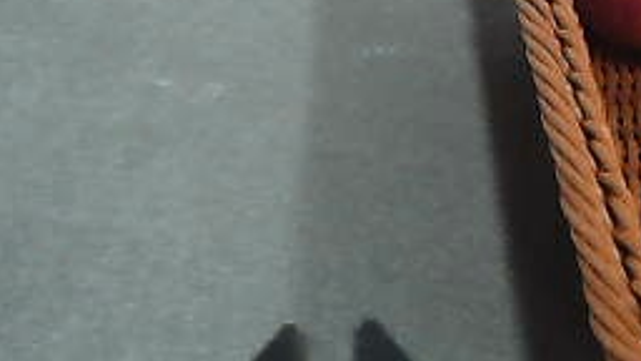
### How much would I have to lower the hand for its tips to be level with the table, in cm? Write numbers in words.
twelve centimetres

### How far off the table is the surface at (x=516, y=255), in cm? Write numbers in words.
zero centimetres

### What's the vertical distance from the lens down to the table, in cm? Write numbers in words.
twenty-one centimetres

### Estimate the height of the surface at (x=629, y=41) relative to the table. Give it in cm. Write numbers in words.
two centimetres

